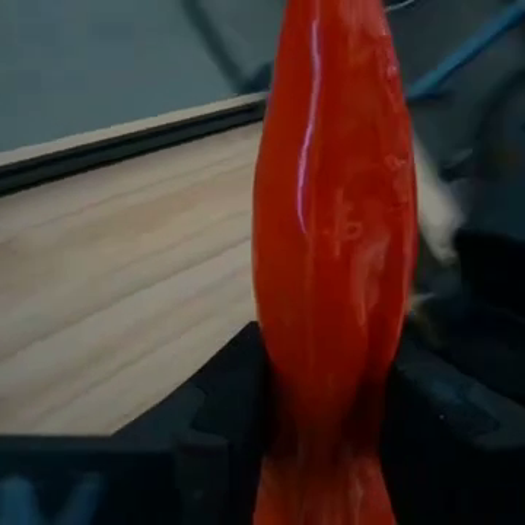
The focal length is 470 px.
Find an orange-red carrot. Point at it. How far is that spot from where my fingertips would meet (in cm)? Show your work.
Where the fingertips would meet: pixel (320, 349), depth ≈ 11.0 cm
Orange-red carrot: pixel (334, 219), depth ≈ 7.6 cm
Ahead = object depth - fingertip depth = 7.6 - 11.0 = -3.4 cm
Right of the fingertips ≈ -0.1 cm
Down from the fingertips ≈ -2.7 cm
Straight-line distance = sqrt(ahead^2 + right^2 + down^2) = sqrt((-3.4)^2 + (-0.1)^2 + (-2.7)^2) = 4.3 cm
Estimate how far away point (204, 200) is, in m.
0.530
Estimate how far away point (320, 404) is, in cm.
8.0
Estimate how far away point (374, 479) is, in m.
0.088
